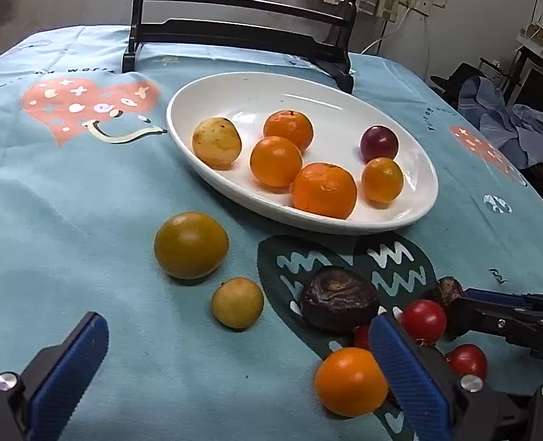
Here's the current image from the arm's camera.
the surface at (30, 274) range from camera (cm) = 15
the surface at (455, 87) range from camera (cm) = 108
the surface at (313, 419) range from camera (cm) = 14
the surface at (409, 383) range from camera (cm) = 8
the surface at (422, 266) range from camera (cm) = 24
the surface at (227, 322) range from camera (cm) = 16
